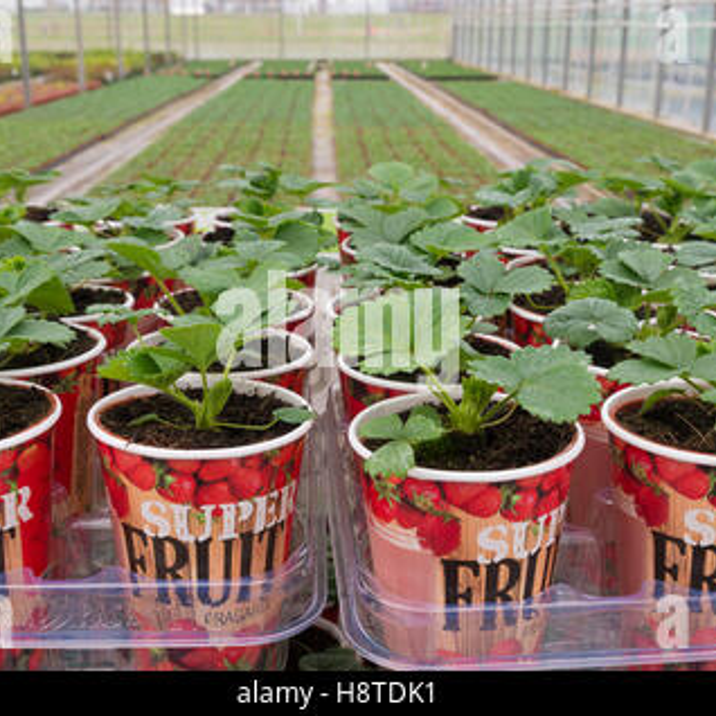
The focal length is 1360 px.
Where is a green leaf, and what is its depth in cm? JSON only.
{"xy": [543, 381], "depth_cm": 72.1}
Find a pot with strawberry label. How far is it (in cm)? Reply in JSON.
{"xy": [464, 546], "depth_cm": 73.2}
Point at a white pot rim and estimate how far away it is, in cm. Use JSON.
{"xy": [460, 473], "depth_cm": 71.3}
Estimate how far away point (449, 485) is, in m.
0.718
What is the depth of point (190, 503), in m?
0.751
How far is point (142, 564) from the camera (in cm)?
78.0
